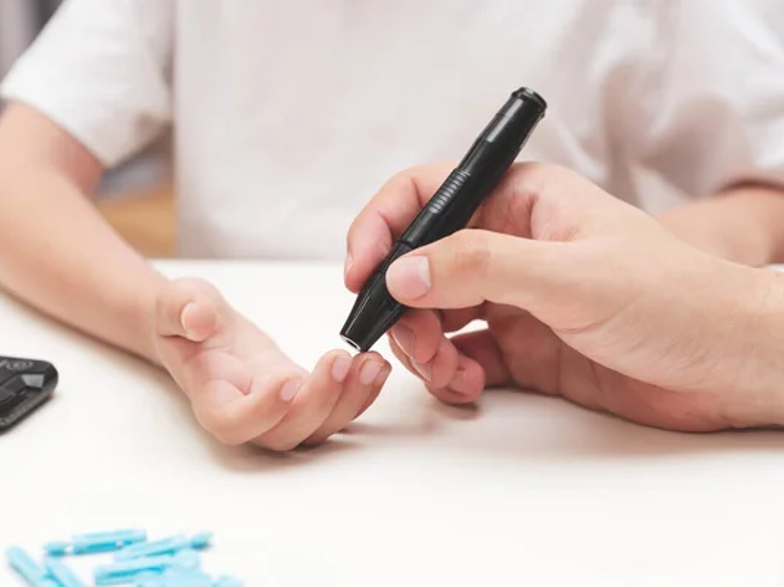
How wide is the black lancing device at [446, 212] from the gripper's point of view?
1.6 cm
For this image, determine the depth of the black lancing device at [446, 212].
54.7 cm
